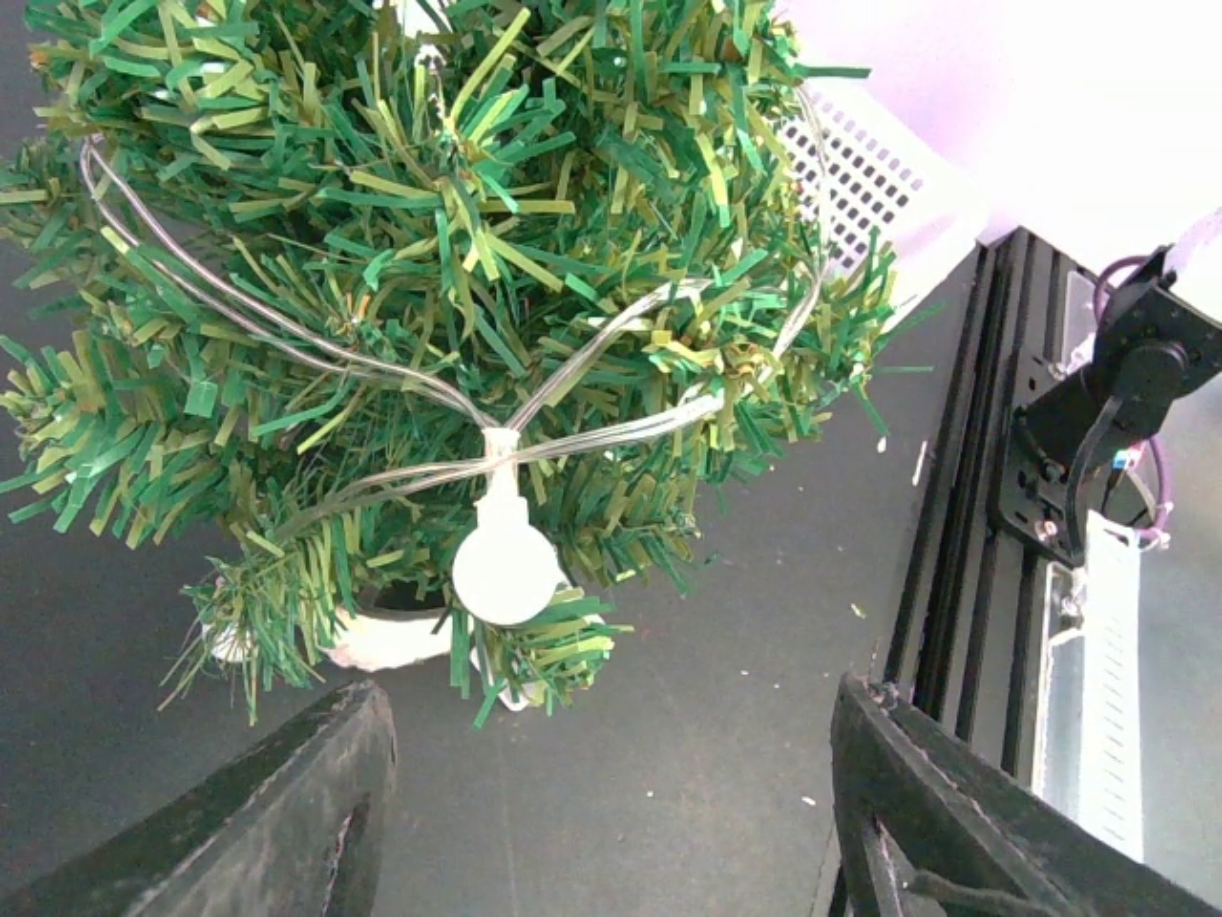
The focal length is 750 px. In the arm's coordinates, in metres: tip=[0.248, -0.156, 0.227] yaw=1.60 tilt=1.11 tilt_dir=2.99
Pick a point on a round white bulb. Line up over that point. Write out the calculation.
Round white bulb: pixel (506, 568)
Spot straight below the gripper: (409, 901)
Gap right in the picture ~ -0.015 m, ignoring height (the point only appears right of the landing spot because of the viewpoint)
Gap up in the picture ~ 0.022 m
Picture right, in the arm's axes = (cos(yaw), sin(yaw)) = (cos(1.60), sin(1.60)) = (-0.029, 1.000)
Picture up, in the arm's axes = (-sin(yaw), cos(yaw)) = (-1.000, -0.029)
Move = gap right * picture right + gap up * picture up = -0.015 * (-0.029, 1.000) + 0.022 * (-1.000, -0.029) = (-0.022, -0.016) m
Goal = tip + move = (0.248, -0.156) + (-0.022, -0.016) = (0.226, -0.172) m
Length of the move = sqrt((-0.022)**2 + (-0.016)**2) = 0.027 m
Lined up already (within 0.02 m)? 0.027 >= 0.02, so no
